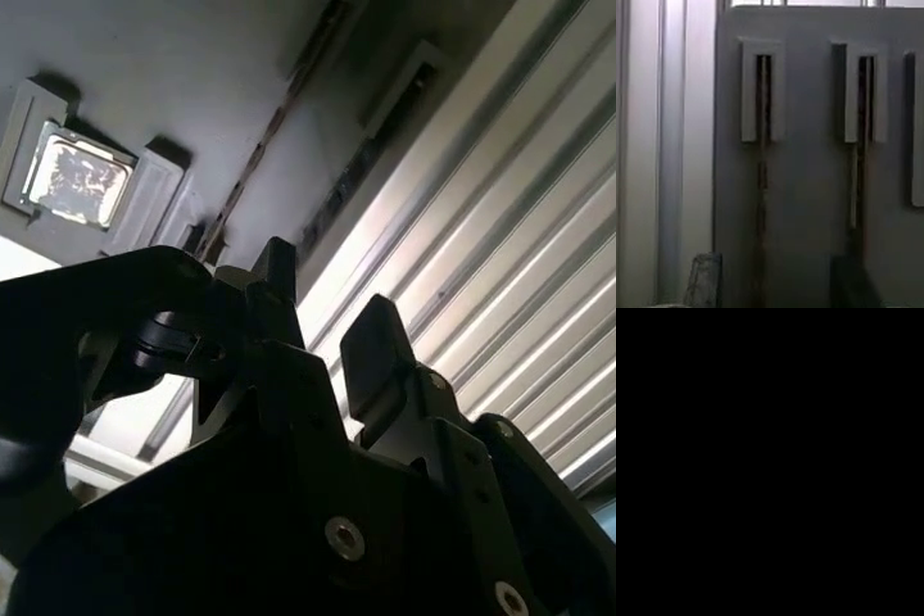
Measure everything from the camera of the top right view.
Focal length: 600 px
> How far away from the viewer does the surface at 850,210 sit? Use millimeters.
Around 236 millimeters
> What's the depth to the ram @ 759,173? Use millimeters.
Around 230 millimeters
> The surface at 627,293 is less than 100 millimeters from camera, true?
No
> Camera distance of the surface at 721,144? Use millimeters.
Around 233 millimeters
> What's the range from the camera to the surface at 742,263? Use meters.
Around 0.236 meters
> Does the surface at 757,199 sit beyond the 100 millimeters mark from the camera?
Yes
